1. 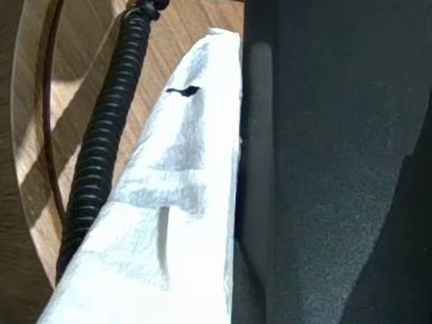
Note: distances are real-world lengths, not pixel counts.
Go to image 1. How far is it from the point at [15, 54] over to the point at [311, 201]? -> About 0.27 m
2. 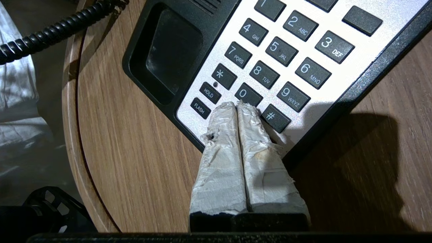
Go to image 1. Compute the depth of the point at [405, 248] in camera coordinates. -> About 0.10 m
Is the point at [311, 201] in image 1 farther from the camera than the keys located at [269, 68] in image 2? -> No
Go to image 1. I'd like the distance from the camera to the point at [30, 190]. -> About 0.34 m
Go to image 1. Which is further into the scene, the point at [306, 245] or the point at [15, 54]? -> The point at [15, 54]
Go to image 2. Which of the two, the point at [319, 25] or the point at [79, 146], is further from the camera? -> The point at [79, 146]
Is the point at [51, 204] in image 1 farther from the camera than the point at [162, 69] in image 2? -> Yes
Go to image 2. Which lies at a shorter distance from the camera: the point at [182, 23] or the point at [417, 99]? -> The point at [417, 99]
